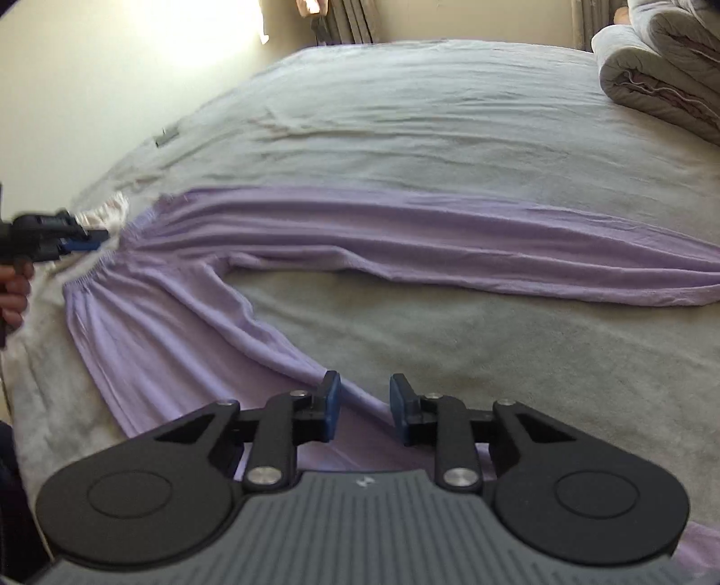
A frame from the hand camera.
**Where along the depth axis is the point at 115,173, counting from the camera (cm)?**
75.1 cm

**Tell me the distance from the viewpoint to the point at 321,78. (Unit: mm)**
820 mm

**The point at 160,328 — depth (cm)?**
24.5 cm

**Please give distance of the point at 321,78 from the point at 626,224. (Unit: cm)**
91.0 cm

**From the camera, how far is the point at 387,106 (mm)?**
491 mm

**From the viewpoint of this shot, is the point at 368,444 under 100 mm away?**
No

